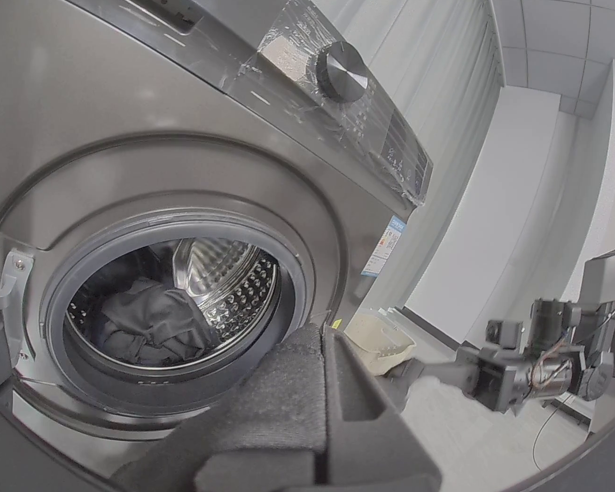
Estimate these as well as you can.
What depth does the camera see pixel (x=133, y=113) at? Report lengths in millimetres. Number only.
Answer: 126
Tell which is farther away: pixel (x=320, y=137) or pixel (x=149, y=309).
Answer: pixel (x=149, y=309)
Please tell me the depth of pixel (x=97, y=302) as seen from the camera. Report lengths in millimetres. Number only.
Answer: 350
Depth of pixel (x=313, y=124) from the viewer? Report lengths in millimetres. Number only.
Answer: 206
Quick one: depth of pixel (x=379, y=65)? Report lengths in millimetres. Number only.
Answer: 862
